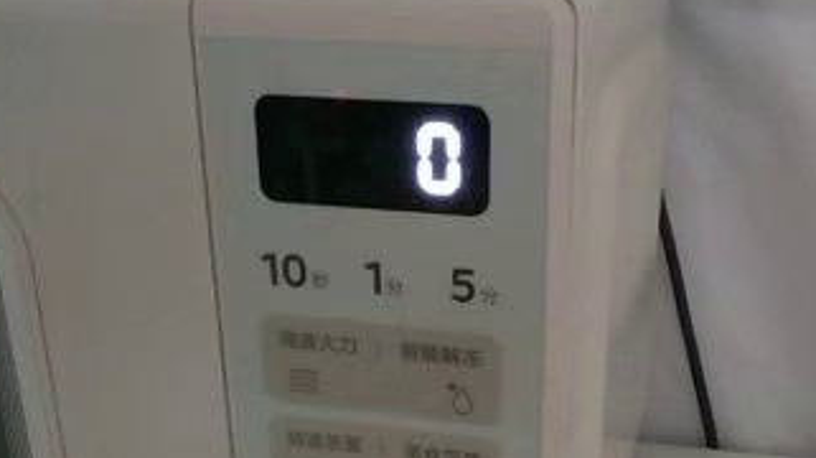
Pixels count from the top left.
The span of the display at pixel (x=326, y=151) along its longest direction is 5 cm.
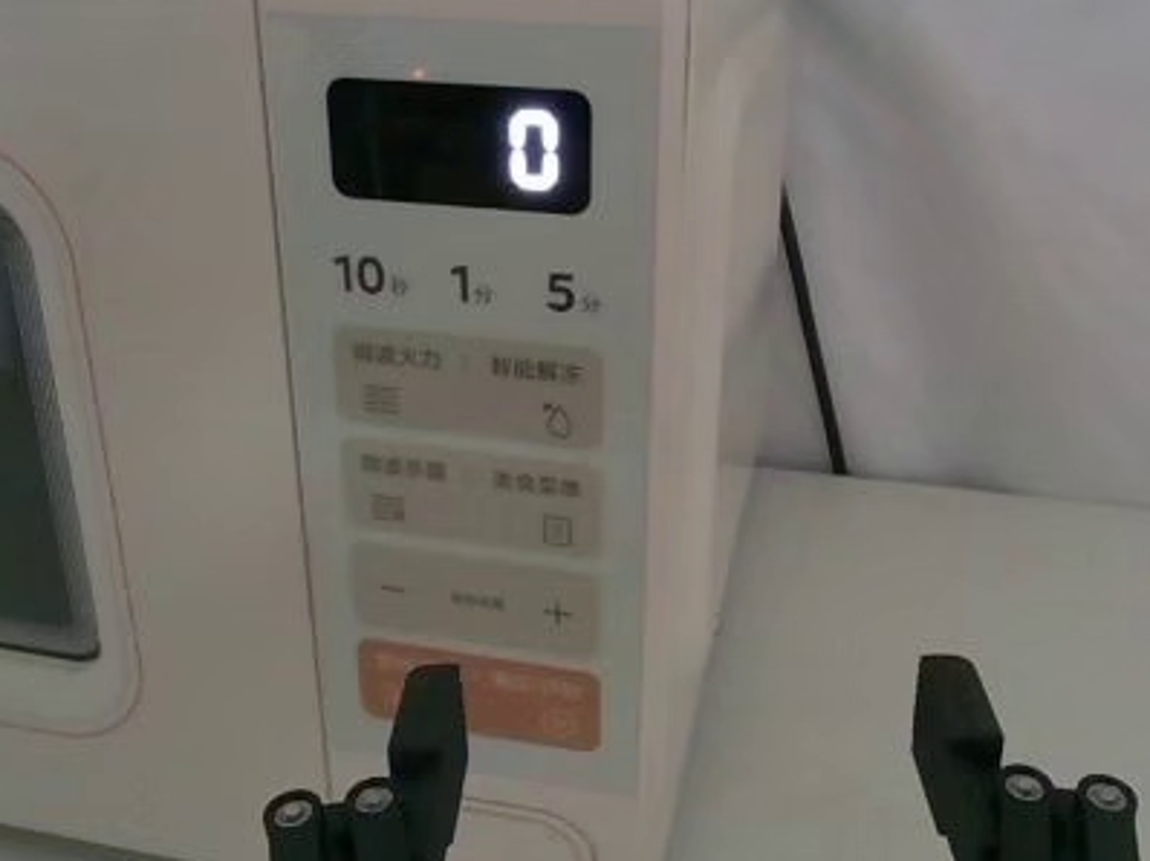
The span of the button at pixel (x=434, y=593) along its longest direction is 6 cm.
